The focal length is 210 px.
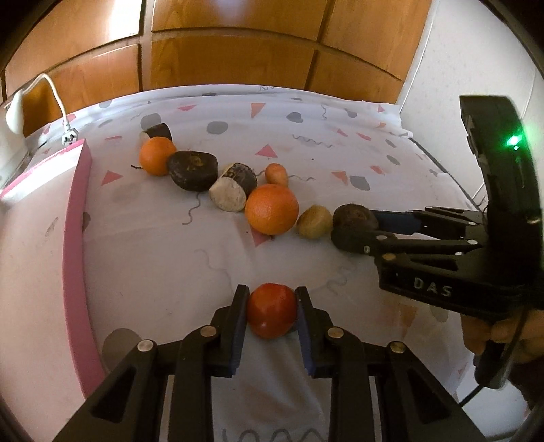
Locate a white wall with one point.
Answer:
[476, 51]

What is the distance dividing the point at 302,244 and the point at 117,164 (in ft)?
0.704

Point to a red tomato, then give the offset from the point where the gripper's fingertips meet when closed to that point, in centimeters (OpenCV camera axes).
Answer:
[272, 314], offset (0.1, 0.4, -3.0)

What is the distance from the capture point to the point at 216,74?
13.03 inches

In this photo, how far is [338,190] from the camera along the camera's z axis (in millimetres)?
214

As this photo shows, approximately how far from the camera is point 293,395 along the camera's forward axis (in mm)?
88

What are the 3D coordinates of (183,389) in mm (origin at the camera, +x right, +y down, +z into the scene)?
(-25, 45, 45)

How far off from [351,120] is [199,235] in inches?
15.01

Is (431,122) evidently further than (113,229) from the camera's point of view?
Yes

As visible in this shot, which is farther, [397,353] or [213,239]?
[213,239]

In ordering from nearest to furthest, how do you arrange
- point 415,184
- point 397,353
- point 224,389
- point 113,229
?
point 397,353, point 224,389, point 113,229, point 415,184

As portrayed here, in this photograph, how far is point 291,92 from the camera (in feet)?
1.315

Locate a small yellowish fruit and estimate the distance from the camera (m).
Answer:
(314, 223), 0.151 m

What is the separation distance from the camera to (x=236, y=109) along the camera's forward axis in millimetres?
270

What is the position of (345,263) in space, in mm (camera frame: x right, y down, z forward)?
(58, 20, 153)

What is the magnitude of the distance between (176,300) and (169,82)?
42.8 centimetres

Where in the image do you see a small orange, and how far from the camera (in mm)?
(156,156), 160 mm

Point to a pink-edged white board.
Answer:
[77, 217]

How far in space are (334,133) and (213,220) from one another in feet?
0.927

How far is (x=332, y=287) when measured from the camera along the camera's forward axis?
0.449 ft

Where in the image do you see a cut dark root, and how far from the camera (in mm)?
(233, 187), 149 mm

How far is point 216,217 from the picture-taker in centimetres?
15.8

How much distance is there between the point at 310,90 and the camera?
1.423 ft
